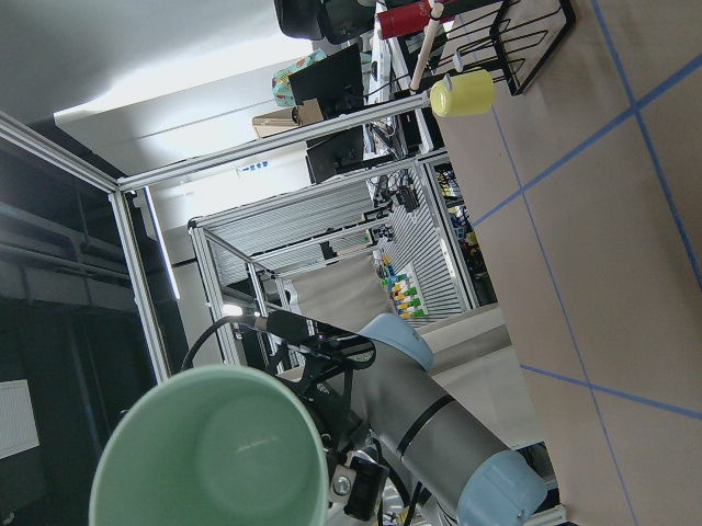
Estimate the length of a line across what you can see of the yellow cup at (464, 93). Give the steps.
Actual size: about 10.3 cm
Edge pixels: (430, 99), (494, 89)
Size in the image = sqrt((494 - 430)^2 + (99 - 89)^2) = 65 px
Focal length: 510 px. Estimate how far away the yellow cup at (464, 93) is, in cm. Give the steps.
Distance from the camera = focal length * actual size / size in the image = 510 * 10.3 / 65 = 80.8 cm
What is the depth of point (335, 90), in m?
2.24
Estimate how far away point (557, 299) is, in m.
1.00
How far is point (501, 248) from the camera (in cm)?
123.9
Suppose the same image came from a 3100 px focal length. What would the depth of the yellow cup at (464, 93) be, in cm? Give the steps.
Distance from the camera = focal length * actual size / size in the image = 3100 * 10.3 / 65 = 491.2 cm
